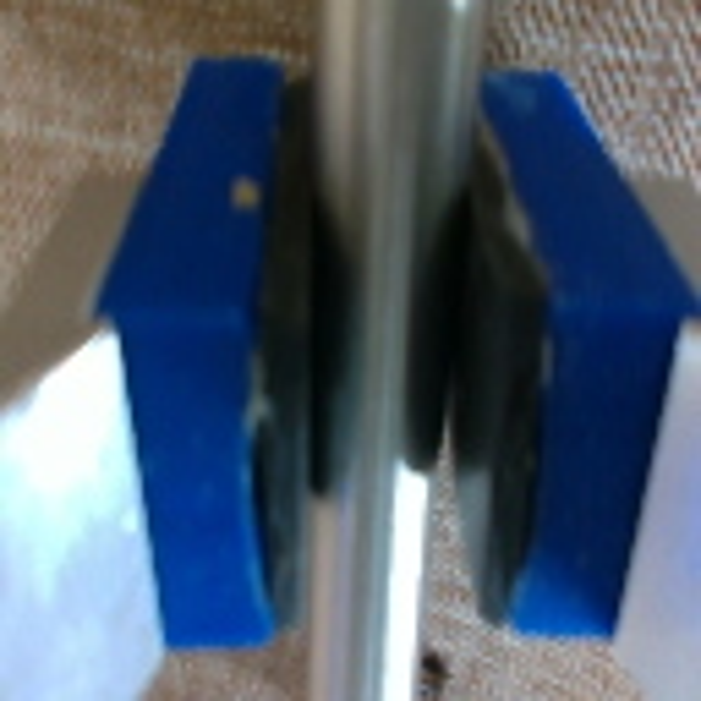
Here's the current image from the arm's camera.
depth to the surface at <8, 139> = 48.5 cm
